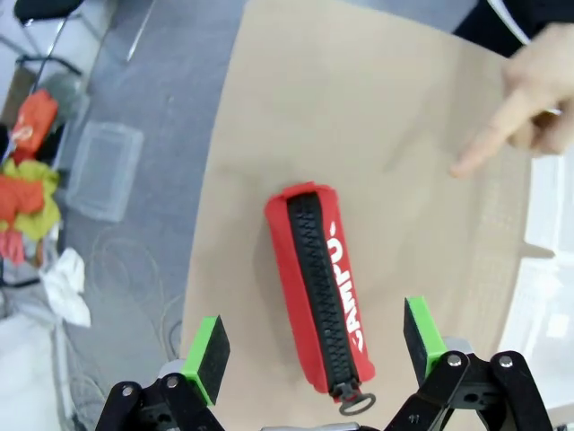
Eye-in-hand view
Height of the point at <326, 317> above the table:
100 millimeters
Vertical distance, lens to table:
359 millimeters
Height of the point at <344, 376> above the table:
96 millimeters
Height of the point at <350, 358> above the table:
98 millimeters
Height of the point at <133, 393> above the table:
274 millimeters
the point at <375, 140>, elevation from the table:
0 millimeters
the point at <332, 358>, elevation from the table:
99 millimeters
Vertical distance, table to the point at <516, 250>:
0 millimeters
